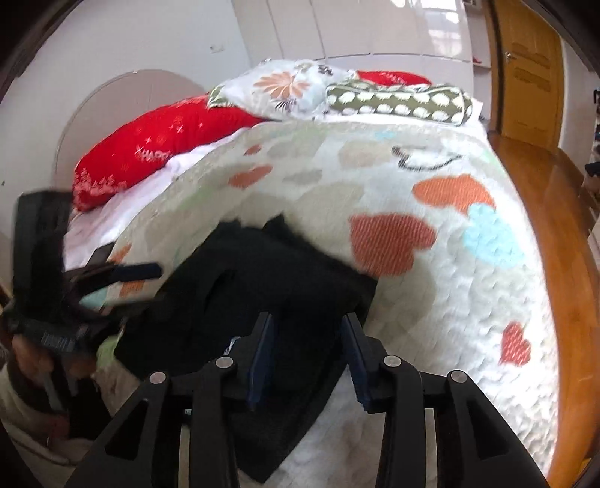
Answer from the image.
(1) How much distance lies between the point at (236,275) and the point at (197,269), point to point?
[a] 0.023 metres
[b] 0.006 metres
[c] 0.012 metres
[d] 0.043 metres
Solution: d
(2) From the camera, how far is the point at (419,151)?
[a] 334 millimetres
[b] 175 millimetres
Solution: a
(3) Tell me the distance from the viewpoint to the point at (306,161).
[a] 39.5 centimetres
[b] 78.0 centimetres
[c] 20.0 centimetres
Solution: a
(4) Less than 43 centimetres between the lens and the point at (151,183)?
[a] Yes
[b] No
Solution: b
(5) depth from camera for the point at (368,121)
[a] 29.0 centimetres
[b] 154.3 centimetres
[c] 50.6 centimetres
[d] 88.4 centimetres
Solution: c
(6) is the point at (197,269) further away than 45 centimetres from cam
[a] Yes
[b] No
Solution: b
